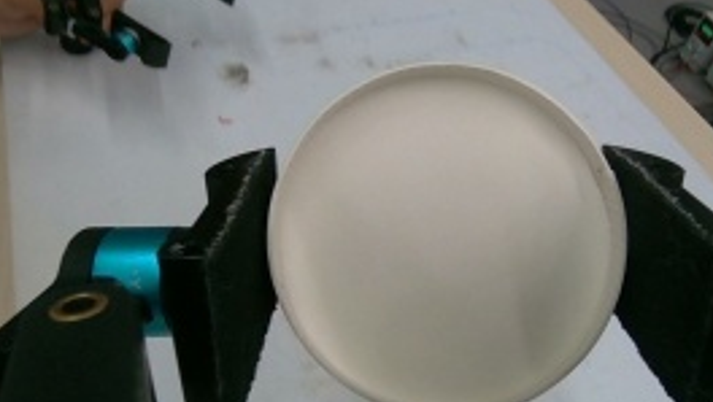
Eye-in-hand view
Seen from the camera, of the point at (560, 152) and the point at (187, 198) the further one is the point at (187, 198).
Depth-wise, of the point at (576, 36) and the paper cup @ (446, 254), the nearer is the paper cup @ (446, 254).
Relative to the camera, the point at (492, 343) sits at a depth of 9.1 cm.
The distance between the lens and the point at (700, 44) is 167.7 cm.
The point at (141, 276) sits 8.3 cm from the camera.
The depth of the point at (465, 352) is 9.1 cm.
